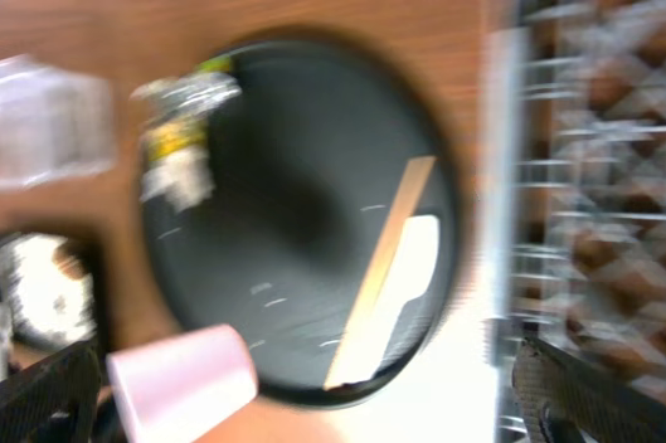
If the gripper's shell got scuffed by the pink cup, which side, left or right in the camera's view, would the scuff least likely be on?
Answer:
right
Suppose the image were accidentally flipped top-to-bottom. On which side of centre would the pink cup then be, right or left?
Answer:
left
